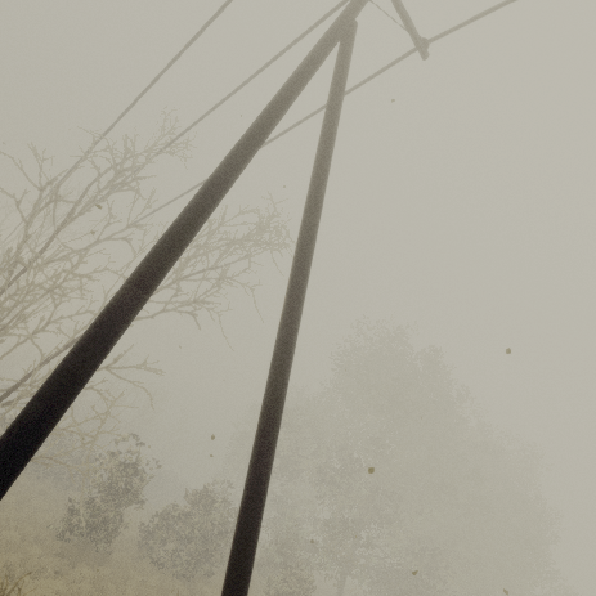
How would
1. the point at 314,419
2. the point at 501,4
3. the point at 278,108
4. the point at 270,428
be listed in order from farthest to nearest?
the point at 314,419
the point at 501,4
the point at 278,108
the point at 270,428

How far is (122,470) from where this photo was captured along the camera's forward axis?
15880 millimetres

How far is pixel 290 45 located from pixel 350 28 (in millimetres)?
2805

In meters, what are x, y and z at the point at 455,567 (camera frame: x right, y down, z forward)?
(9.52, 16.22, 25.29)

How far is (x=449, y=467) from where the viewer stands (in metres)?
27.6

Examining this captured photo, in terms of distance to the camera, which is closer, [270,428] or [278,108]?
[270,428]

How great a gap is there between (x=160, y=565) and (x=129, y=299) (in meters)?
19.2

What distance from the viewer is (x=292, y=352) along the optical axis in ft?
15.4

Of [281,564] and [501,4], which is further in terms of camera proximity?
[281,564]

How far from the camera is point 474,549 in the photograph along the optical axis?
26352mm

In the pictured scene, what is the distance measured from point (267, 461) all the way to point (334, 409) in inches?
1149

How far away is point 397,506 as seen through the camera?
78.6ft

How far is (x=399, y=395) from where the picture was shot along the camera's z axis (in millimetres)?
26710

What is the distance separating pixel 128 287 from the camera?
355 cm

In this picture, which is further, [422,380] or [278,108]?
[422,380]

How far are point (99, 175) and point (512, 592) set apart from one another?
32.2 m

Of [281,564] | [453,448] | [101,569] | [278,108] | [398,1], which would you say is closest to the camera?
[278,108]

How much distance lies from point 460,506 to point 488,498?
3.44 metres

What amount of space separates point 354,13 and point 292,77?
1928 mm

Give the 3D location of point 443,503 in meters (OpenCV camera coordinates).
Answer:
(9.16, 12.89, 26.17)

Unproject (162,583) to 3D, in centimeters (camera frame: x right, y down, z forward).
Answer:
(-508, 1072, 1588)

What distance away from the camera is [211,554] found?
18.1m
